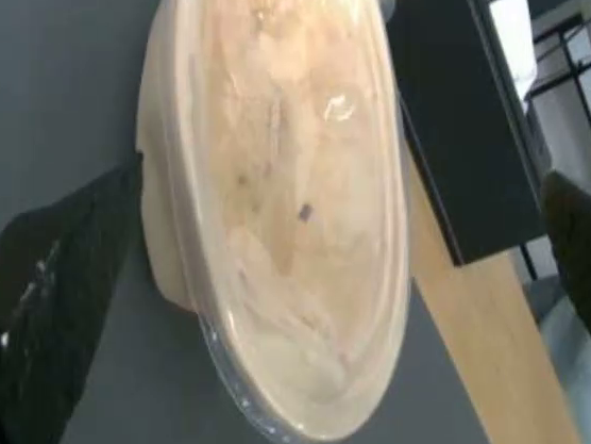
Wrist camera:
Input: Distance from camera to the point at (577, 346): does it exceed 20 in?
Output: Yes
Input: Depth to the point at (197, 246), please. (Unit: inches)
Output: ~5.6 in
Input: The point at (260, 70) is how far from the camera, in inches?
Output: ~9.9 in
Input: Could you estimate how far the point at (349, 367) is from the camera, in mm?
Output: ~190 mm
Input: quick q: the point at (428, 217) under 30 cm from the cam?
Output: No
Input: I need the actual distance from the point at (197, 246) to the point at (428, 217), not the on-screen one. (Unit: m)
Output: ~0.374 m
